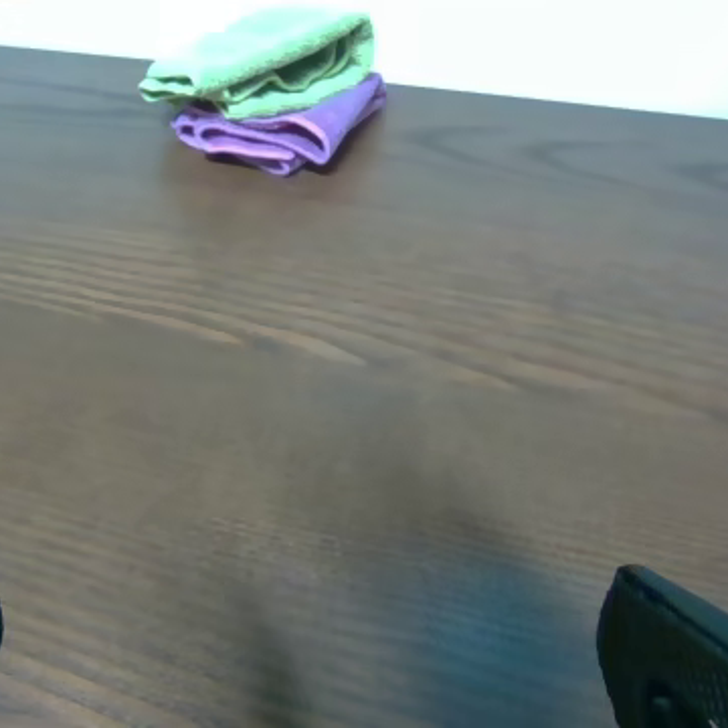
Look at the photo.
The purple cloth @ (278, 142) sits 38.6 centimeters from the gripper's fingertips.
